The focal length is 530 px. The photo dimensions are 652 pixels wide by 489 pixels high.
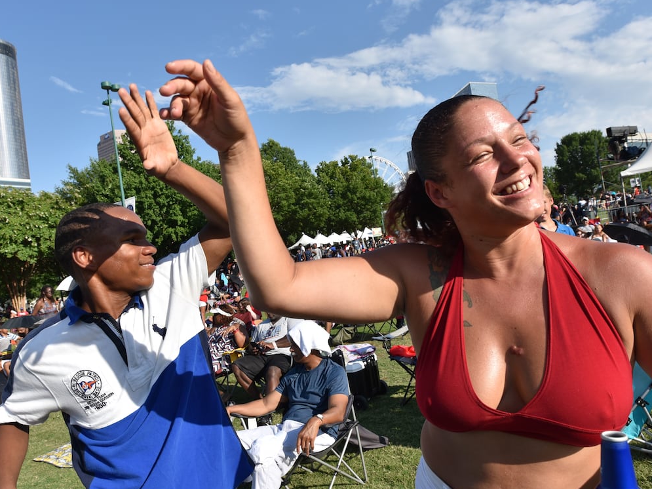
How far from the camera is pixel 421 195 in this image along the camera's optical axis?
5.93ft

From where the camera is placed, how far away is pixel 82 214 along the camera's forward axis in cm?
232

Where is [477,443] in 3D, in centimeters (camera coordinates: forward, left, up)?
(152, -43, -57)

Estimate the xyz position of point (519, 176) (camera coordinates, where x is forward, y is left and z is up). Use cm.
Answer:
(144, -52, 18)

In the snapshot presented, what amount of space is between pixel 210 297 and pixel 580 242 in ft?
65.0

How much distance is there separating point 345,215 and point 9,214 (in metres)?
29.2

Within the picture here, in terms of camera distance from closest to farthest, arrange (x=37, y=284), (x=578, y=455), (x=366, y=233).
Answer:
1. (x=578, y=455)
2. (x=37, y=284)
3. (x=366, y=233)

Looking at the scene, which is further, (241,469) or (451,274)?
(241,469)

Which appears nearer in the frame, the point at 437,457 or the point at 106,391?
the point at 437,457

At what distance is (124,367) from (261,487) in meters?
2.68

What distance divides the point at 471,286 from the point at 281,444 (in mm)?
3568

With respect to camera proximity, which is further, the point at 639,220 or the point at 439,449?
the point at 639,220

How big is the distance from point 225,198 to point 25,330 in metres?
17.1

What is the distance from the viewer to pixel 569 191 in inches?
3048

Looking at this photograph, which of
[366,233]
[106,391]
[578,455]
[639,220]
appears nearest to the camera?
[578,455]

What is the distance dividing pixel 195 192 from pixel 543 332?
133 centimetres

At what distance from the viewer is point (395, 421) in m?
6.64

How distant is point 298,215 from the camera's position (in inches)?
1952

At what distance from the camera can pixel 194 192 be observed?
2050mm

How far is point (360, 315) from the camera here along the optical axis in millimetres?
1629

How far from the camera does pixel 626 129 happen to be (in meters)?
20.0

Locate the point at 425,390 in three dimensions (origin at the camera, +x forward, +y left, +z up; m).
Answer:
(1.52, -0.29, -0.42)

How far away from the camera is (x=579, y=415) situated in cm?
134
